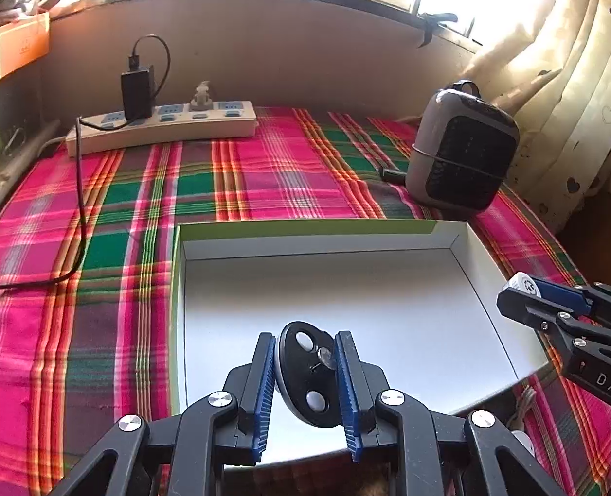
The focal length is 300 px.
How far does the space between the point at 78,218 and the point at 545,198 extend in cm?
106.4

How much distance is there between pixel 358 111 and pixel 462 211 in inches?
12.18

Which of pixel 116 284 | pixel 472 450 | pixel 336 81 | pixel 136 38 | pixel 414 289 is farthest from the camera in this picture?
pixel 336 81

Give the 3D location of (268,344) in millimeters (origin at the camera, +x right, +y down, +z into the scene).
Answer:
(-14, 37, 109)

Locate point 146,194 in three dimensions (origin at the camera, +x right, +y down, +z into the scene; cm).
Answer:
(-15.0, -5.2, 25.3)

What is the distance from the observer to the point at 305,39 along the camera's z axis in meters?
0.415

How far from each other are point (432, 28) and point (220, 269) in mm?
568

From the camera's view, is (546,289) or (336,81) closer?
(546,289)

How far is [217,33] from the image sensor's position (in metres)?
0.378

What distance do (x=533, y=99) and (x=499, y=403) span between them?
645 millimetres

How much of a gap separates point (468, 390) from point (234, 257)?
7.64 inches

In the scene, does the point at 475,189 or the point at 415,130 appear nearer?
the point at 475,189

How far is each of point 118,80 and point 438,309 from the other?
557 millimetres

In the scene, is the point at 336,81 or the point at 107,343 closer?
the point at 107,343

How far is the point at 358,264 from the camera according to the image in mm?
231

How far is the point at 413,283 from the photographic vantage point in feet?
0.749

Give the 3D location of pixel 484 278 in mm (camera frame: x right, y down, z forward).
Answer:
(154, 24, 225)

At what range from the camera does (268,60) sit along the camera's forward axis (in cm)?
43.1

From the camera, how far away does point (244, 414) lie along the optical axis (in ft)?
0.222

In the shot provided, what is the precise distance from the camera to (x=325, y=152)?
0.363 m

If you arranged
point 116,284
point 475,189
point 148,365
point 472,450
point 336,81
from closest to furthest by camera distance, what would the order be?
point 472,450
point 148,365
point 116,284
point 475,189
point 336,81

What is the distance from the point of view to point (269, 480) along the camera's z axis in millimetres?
118

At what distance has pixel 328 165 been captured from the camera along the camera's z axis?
33.9 cm
